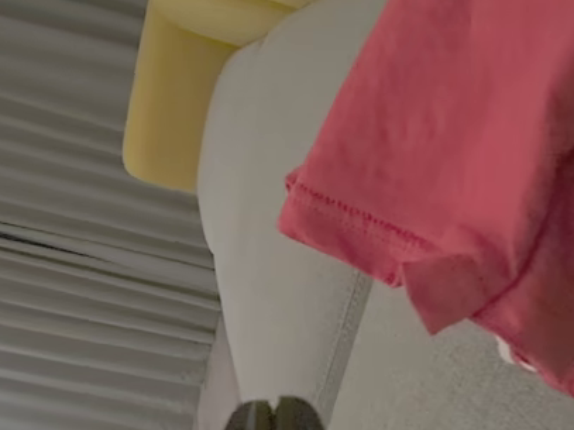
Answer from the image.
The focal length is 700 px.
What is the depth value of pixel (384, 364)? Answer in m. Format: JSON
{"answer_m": 0.344}
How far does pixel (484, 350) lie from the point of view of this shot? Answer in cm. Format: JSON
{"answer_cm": 24.8}
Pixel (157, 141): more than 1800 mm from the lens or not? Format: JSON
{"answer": true}
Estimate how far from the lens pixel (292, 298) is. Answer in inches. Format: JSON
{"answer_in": 26.4}
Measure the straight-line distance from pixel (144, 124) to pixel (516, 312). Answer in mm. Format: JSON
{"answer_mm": 2736}
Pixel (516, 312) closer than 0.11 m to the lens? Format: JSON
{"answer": false}
